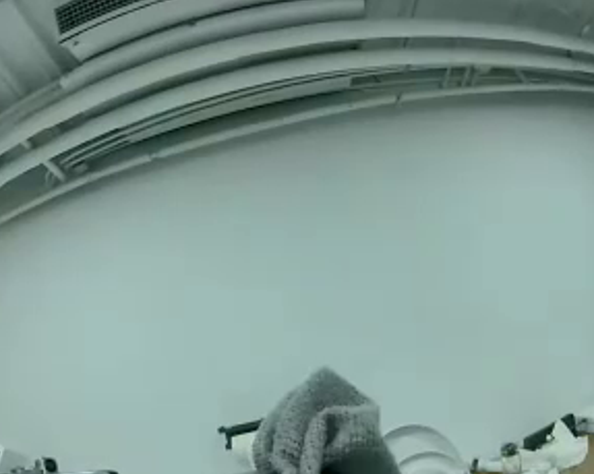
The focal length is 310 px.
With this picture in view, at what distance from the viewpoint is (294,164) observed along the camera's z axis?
1.629 meters

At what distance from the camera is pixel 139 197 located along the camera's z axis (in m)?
1.622

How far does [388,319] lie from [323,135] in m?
1.025

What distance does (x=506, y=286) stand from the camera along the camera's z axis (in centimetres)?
126.2

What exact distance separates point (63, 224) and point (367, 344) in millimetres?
1765

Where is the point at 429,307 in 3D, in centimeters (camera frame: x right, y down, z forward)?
(57.0, 28.6, 125.0)

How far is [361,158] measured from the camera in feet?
5.310

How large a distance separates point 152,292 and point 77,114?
36.90 inches

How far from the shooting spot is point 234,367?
1.204 metres

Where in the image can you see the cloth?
(313, 429)

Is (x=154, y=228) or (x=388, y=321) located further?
(x=154, y=228)

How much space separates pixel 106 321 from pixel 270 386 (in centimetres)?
85.2

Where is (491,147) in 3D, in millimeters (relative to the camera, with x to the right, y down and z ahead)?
(1074, -545, 1617)

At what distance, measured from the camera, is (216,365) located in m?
1.213

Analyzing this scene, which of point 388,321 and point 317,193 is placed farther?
point 317,193

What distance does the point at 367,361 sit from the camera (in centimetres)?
117.1

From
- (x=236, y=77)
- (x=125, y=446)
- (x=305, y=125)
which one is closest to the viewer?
(x=125, y=446)

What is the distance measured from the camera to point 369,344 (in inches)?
47.34
